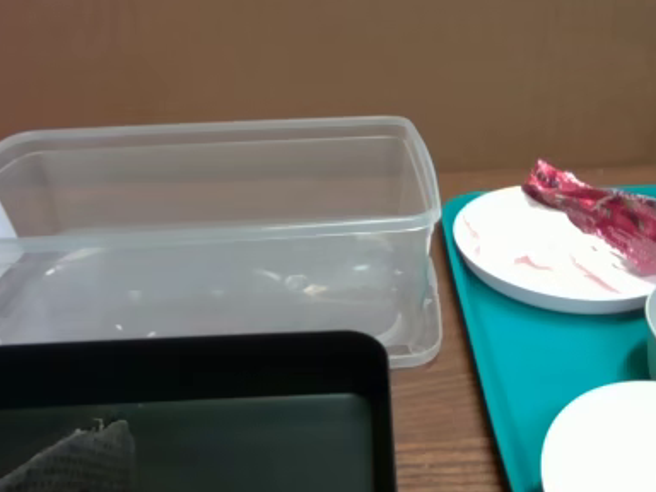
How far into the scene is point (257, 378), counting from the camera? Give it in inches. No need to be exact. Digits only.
13
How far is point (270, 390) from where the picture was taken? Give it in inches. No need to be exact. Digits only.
13
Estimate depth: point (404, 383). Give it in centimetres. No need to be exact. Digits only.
34
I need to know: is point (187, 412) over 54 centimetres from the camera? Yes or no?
no
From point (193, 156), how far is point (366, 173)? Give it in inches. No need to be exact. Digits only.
6
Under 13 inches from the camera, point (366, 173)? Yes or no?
no
